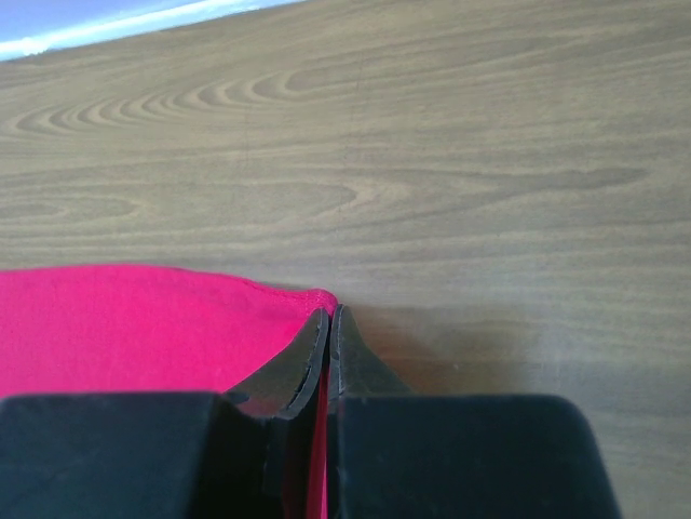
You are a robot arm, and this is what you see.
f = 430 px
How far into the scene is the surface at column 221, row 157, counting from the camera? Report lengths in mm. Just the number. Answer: 265
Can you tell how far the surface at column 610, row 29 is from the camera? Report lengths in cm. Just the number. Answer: 20.8
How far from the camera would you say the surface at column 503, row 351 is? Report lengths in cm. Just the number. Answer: 19.0
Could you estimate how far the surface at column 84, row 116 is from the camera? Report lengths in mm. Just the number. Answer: 314
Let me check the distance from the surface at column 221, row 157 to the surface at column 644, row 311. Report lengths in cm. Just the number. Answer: 23.7
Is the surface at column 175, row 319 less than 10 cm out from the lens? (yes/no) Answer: No.
